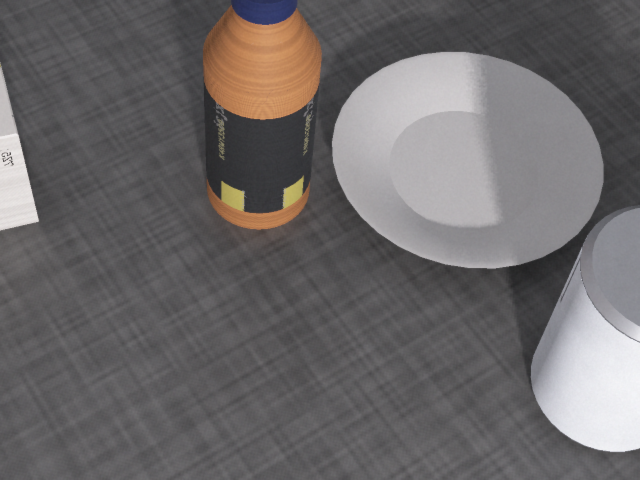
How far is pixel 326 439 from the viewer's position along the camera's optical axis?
0.57m

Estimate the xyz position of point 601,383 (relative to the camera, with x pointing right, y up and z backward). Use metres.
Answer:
(0.125, -0.063, -0.524)

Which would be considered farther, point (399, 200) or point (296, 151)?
point (399, 200)

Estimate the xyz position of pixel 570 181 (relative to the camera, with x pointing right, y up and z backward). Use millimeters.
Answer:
(137, 32, -650)

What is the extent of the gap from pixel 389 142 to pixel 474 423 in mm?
173

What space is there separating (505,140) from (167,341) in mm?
226

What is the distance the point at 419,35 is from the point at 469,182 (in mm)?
115

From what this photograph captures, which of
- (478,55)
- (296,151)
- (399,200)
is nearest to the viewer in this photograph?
(296,151)

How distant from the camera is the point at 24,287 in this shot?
1.985ft

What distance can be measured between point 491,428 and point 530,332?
0.196ft

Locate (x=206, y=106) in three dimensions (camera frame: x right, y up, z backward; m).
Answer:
(-0.055, 0.065, -0.578)

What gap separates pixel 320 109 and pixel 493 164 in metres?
0.10

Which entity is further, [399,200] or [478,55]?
[478,55]

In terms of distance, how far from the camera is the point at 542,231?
24.75 inches

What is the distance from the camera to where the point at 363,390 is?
58.5 cm

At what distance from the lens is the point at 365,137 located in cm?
65.8

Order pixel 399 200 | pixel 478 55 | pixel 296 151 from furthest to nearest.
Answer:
pixel 478 55 → pixel 399 200 → pixel 296 151

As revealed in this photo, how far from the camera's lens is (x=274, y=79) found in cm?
54.1

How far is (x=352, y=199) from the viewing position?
0.63m

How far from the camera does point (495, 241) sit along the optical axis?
0.63 metres

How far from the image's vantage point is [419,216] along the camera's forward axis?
0.64 meters

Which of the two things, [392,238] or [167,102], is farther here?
[167,102]

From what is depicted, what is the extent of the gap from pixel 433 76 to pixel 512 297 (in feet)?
0.47
